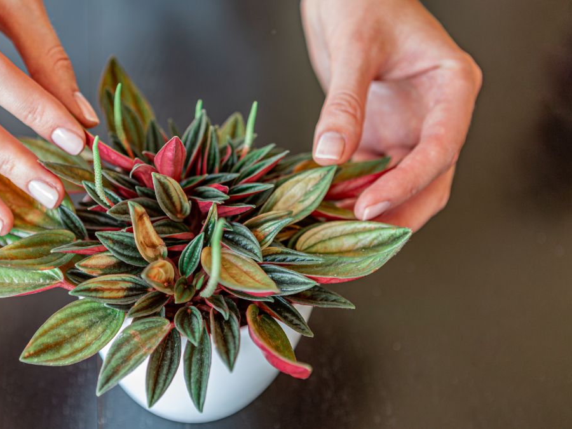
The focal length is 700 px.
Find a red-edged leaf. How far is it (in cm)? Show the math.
Position in the image: (274, 344)
Endpoints: (247, 308), (302, 378)
Apparent size = √((302 − 247)² + (378 − 308)²) = 89 px
True size ≈ 4.4 cm
Depth = focal length × true size ÷ apparent size = 700 × 4.4 ÷ 89 = 34.6 cm
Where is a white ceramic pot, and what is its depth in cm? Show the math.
Position in the image: (220, 382)
Endpoints: (137, 402), (296, 344)
Apparent size = √((296 − 137)² + (402 − 344)²) = 169 px
True size ≈ 10.0 cm
Depth = focal length × true size ÷ apparent size = 700 × 10.0 ÷ 169 = 41.4 cm
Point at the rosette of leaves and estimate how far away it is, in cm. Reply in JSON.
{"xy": [178, 246], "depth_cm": 37.1}
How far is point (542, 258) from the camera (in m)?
0.555
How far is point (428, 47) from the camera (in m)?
0.524
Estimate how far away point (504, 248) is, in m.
0.561
